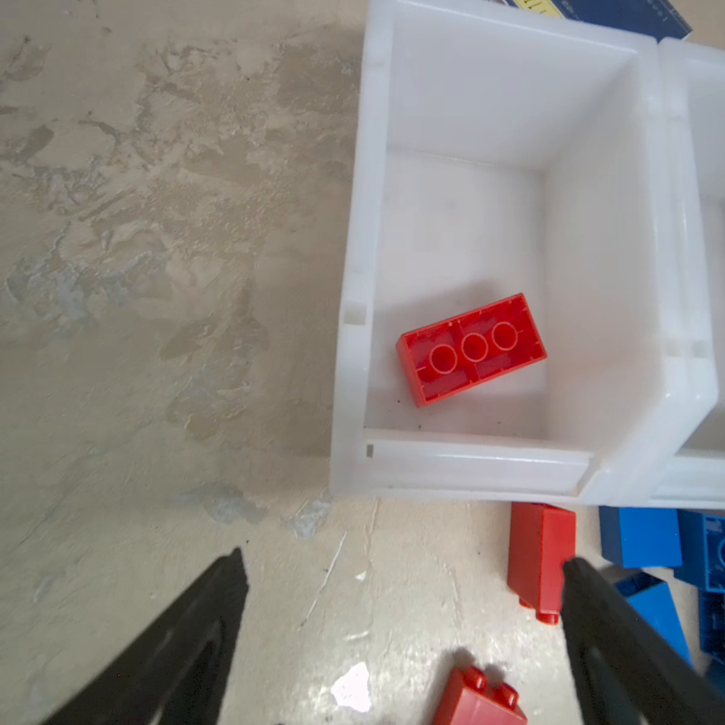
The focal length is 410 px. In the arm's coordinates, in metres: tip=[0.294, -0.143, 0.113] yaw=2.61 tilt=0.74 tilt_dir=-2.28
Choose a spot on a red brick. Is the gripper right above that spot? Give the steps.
Red brick: pixel (538, 559)
Where the gripper would land: (369, 527)
Offset right in the picture ~ 0.069 m
Offset up in the picture ~ -0.011 m
Picture right, in the arm's axes = (cos(yaw), sin(yaw)) = (cos(2.61), sin(2.61)) = (-0.862, 0.507)
Picture up, in the arm's axes = (-sin(yaw), cos(yaw)) = (-0.507, -0.862)
Move = offset right * picture right + offset up * picture up = 0.069 * (-0.862, 0.507) + (-0.011) * (-0.507, -0.862) = (-0.054, 0.044) m
Goal = tip + move = (0.294, -0.143) + (-0.054, 0.044) = (0.240, -0.099) m
Length of the move = sqrt((-0.054)**2 + 0.044**2) = 0.070 m
Lined up (within 0.02 m)? 0.070 >= 0.02, so no
